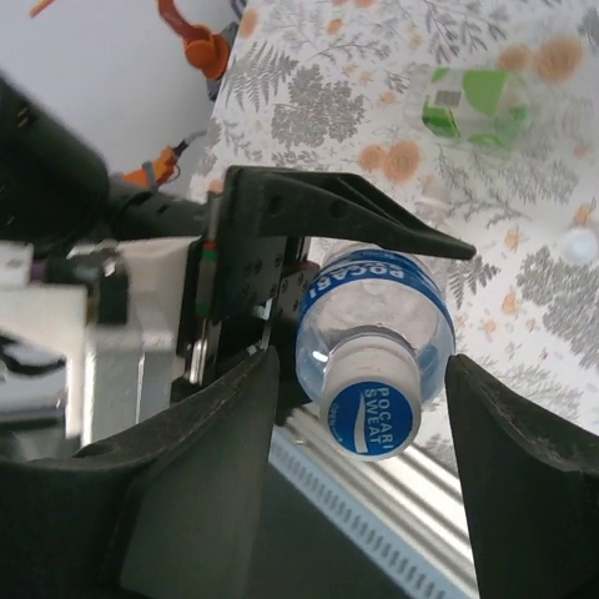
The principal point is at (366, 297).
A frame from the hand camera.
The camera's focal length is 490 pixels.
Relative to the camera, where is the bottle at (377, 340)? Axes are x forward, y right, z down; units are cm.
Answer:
(15.4, 0.3, 1.3)
